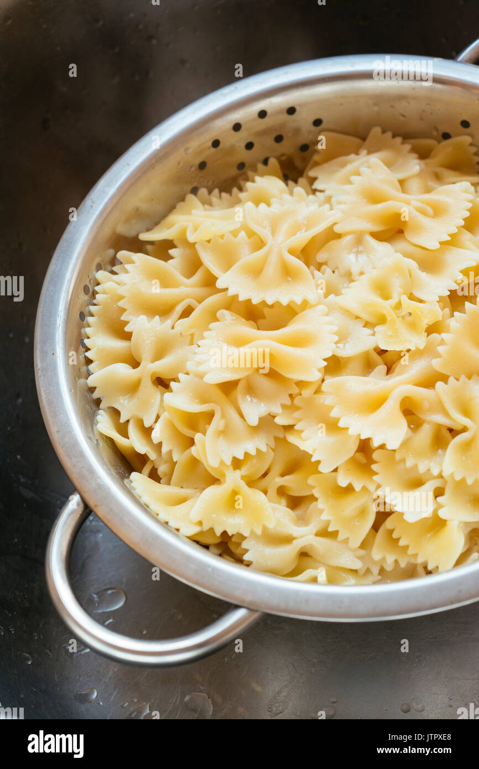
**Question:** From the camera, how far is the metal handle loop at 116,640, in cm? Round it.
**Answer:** 32 centimeters.

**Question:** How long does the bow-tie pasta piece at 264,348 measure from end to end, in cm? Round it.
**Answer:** 5 centimeters.

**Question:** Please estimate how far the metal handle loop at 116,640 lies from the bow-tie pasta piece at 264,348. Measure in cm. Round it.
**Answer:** 11 centimeters.

